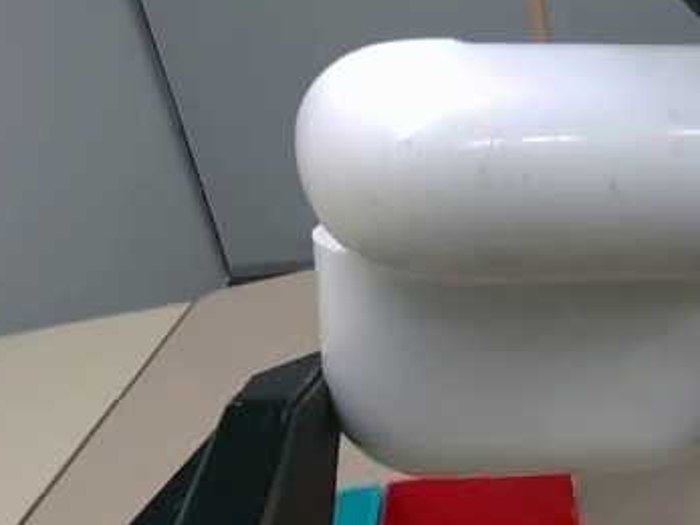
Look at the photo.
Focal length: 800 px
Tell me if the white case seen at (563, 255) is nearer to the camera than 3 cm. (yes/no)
No
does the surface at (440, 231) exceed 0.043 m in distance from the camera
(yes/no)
Yes
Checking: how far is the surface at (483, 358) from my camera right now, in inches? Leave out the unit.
3.2
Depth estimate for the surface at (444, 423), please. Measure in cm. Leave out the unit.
8.6
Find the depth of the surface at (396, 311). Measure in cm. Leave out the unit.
8.1
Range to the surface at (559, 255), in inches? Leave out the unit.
2.6
